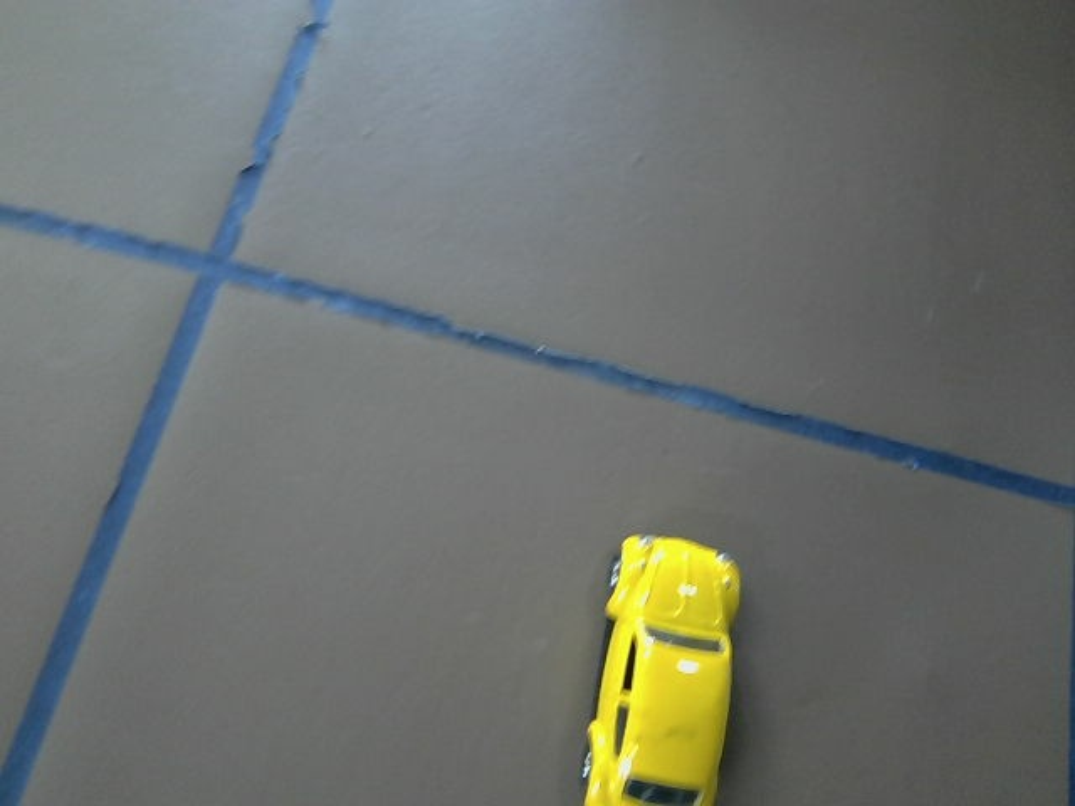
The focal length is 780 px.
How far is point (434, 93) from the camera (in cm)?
36.5
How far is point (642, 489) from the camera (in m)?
0.327
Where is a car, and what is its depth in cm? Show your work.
Location: (655, 734)
Edges: (602, 667), (730, 685)
Apparent span = √((730 − 602)² + (685 − 667)²) = 129 px
Actual span ≈ 4.8 cm
Depth = focal length × actual span / apparent span = 780 × 4.8 / 129 = 29.0 cm
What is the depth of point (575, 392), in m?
0.335
